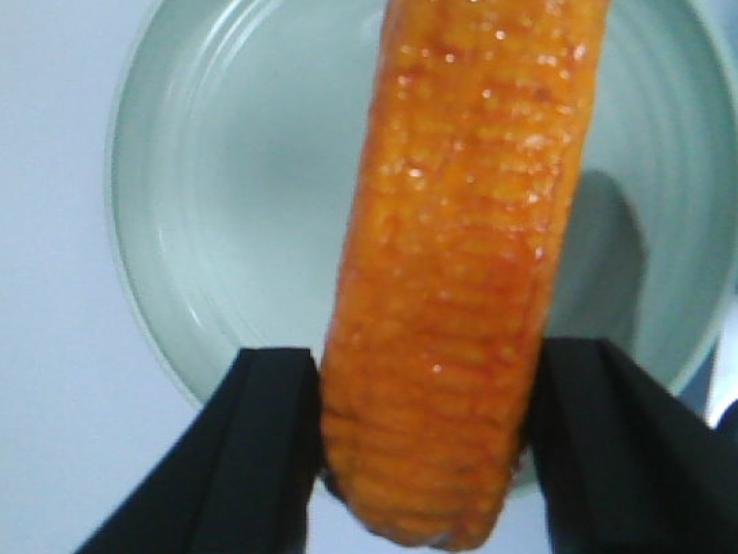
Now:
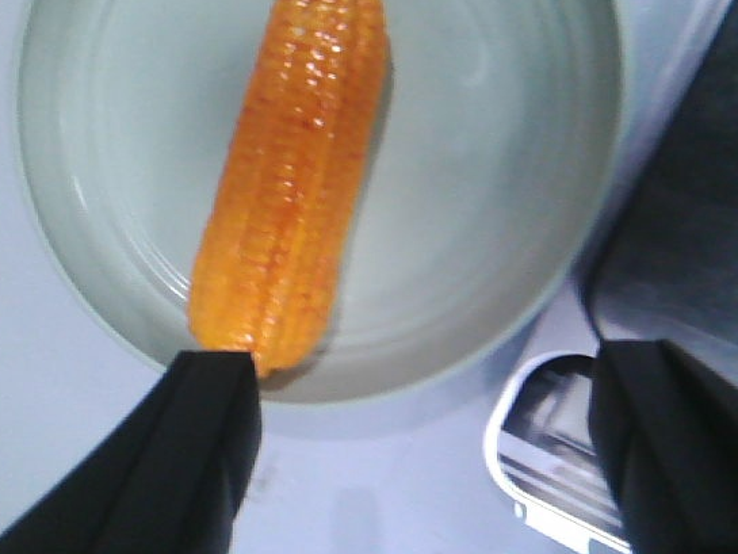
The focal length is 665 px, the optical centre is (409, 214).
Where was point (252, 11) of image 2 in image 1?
[323, 99]
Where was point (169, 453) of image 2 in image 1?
on the gripper
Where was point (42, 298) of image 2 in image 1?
[163, 427]
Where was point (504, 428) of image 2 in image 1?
hidden
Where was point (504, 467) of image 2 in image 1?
hidden
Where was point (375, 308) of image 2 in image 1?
hidden
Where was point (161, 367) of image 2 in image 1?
hidden
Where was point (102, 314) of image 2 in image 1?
hidden
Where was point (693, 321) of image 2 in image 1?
out of view
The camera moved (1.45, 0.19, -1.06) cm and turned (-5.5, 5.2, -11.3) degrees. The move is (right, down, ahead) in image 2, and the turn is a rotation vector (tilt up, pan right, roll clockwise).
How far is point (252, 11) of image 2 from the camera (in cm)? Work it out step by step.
In image 1: (323, 99)
Lens distortion: small
Without the rotation = (323, 99) rotated by (5.5, -5.2, 11.3) degrees = (290, 9)
Shift in x = 290 - 252 = 38 px
Pixels from centre = 290 - 409 = -119 px
Depth = (focal length * move right - pixels from centre * move ahead) / shift = (665 * 1.45 - (-119) * (-1.06)) / 38 = (964.25 - 126.14) / 38 = 838.11 / 38 = 22.1 cm
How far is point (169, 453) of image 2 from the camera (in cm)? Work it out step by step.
In image 1: it moves with the camera, so can't triangulate
Estimated depth: about 8.8 cm
